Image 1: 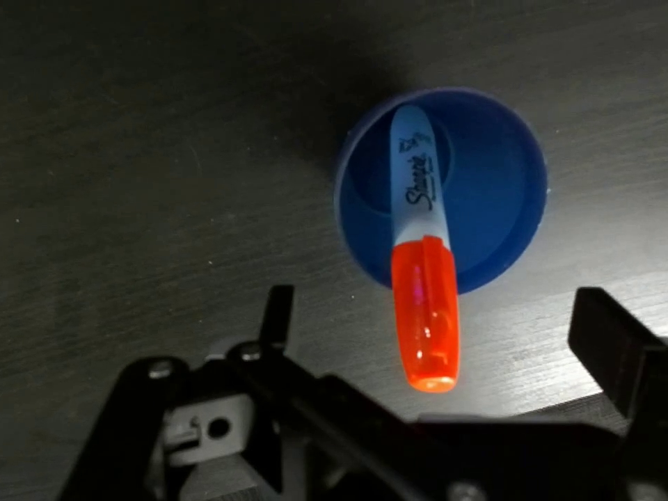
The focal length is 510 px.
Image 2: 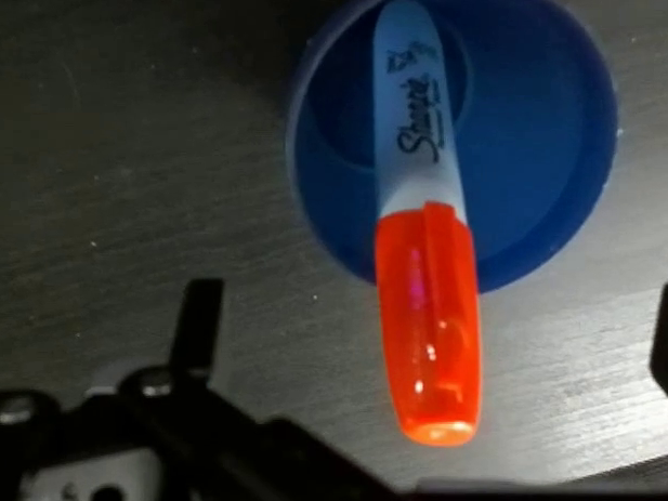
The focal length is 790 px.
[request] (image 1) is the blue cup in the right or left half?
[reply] right
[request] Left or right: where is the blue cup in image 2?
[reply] right
